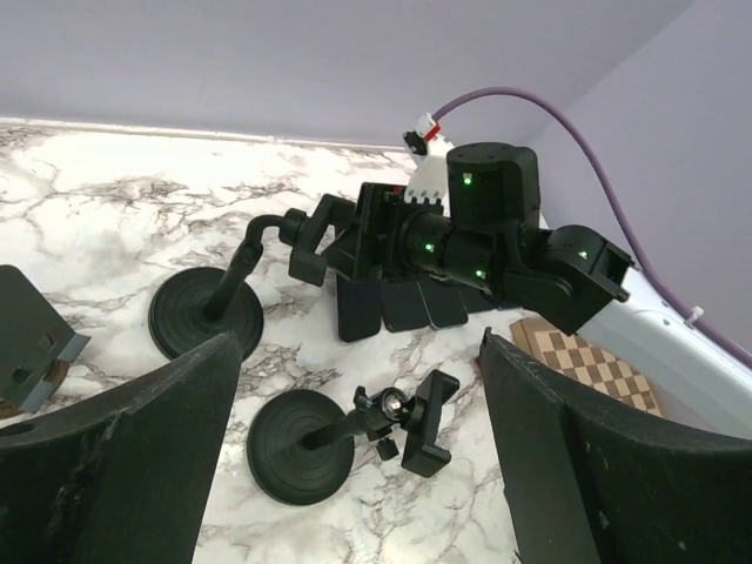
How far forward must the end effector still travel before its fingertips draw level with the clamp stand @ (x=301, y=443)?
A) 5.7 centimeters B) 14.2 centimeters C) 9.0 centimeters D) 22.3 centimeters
C
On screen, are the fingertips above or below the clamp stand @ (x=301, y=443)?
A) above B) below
A
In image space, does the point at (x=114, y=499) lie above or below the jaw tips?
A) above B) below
B
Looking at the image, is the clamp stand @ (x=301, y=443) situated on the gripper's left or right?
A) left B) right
A
